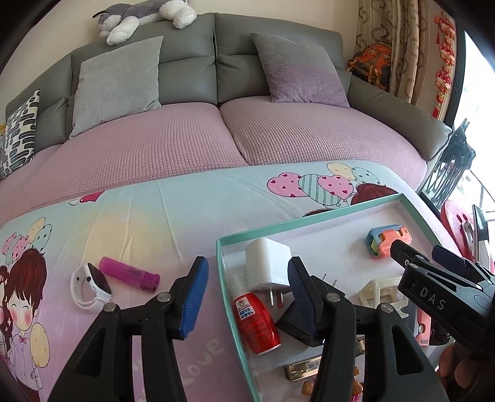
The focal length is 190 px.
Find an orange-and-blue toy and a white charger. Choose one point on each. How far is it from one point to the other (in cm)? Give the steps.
Orange-and-blue toy: pixel (387, 243), depth ≈ 17.7 cm
White charger: pixel (268, 266), depth ≈ 15.8 cm
Difference across the image ≈ 14.9 cm
Depth difference = 17.7 − 15.8 = 1.9 cm
Total distance = √(difference across the image² + depth difference²) = √(14.9² + 1.9²) = 15.0 cm
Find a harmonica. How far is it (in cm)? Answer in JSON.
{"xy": [305, 368], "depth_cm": 10.2}
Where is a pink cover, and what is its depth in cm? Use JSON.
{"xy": [186, 139], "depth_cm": 39.3}
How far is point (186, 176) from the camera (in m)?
0.290
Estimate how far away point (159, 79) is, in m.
0.581
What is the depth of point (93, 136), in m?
0.419
